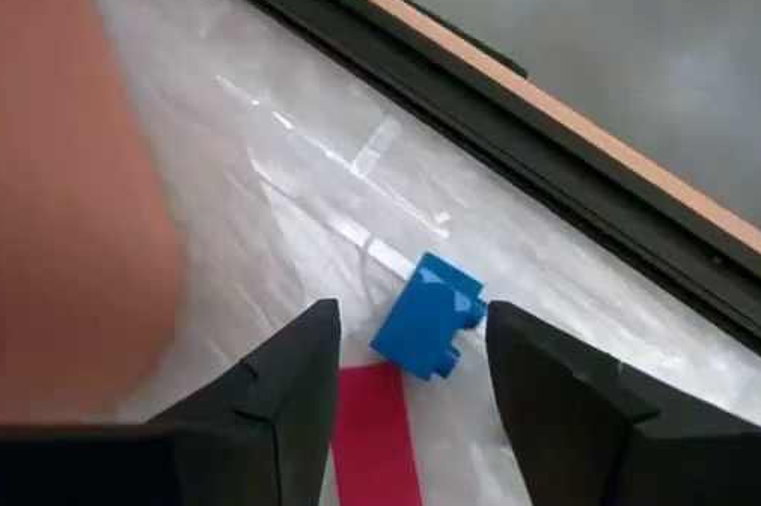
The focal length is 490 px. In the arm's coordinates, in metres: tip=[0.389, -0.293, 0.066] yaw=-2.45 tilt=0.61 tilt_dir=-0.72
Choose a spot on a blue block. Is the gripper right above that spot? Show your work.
Blue block: pixel (439, 306)
Going straight down, the gripper lands at: (416, 331)
Gap right in the image ~ 0.006 m
Gap up in the image ~ 0.007 m
Image right, in the arm's axes = (cos(yaw), sin(yaw)) = (cos(-2.45), sin(-2.45)) = (-0.770, -0.638)
Image up, in the arm's axes = (-sin(yaw), cos(yaw)) = (0.638, -0.770)
Move = gap right * image right + gap up * image up = 0.006 * (-0.770, -0.638) + 0.007 * (0.638, -0.770) = (0.000, -0.009) m
Goal = tip + move = (0.389, -0.293) + (0.000, -0.009) = (0.389, -0.302) m
Distance to move = sqrt(0.000**2 + (-0.009)**2) = 0.009 m
Lined up (within 0.02 m)? 0.009 < 0.02, so yes
